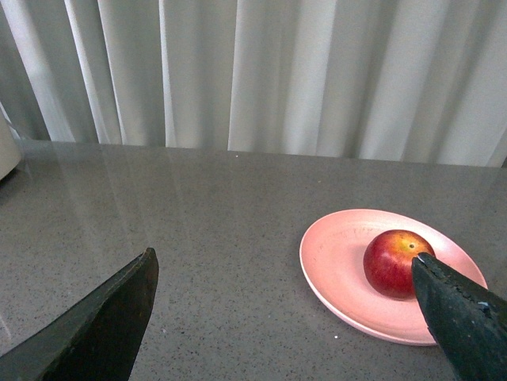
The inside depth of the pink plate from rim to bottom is 2.3 cm.
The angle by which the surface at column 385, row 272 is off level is 73°.
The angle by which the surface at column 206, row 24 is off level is 86°.
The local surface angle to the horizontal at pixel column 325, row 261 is 9°.
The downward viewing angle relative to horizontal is 31°.
